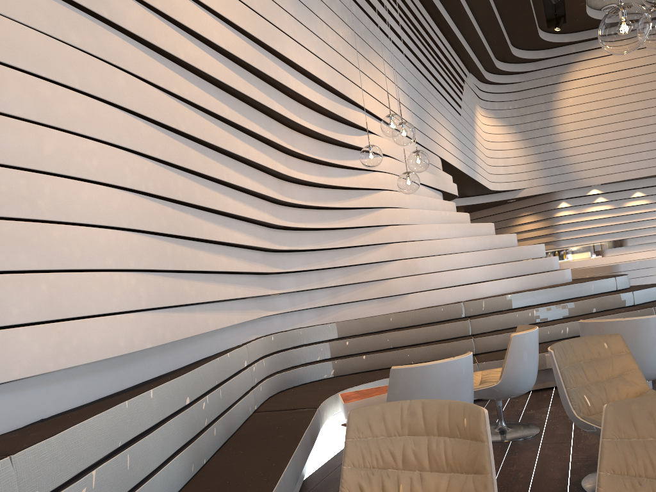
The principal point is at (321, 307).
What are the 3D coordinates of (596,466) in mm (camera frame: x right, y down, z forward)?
(1604, 930, 3291)

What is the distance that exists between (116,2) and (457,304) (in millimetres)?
4418

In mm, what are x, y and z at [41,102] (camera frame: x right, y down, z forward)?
(-1027, -753, 2076)

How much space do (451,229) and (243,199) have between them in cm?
339

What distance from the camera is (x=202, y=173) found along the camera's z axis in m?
3.19

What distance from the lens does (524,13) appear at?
1039cm

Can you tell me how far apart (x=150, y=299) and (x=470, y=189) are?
10.3 metres

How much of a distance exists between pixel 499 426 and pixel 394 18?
198 inches

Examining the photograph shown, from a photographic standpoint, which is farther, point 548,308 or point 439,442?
point 548,308

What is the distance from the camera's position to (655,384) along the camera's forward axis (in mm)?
5017

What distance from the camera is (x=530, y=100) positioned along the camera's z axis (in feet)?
41.4

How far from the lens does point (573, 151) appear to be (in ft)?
41.0

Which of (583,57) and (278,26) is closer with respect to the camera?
(278,26)

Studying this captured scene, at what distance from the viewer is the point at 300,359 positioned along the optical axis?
5379mm

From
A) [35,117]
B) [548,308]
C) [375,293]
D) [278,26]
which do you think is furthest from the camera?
[548,308]

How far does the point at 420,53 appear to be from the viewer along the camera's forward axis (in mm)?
7657

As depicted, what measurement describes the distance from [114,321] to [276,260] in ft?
8.43

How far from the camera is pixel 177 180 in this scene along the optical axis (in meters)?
2.95

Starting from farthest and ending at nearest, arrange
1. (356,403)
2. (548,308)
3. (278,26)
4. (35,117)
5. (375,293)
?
1. (548,308)
2. (375,293)
3. (356,403)
4. (278,26)
5. (35,117)

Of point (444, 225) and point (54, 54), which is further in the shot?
point (444, 225)

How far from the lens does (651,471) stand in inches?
68.2

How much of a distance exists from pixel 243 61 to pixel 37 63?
5.42ft

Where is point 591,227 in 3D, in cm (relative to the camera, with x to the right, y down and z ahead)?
(630, -186, 1316)
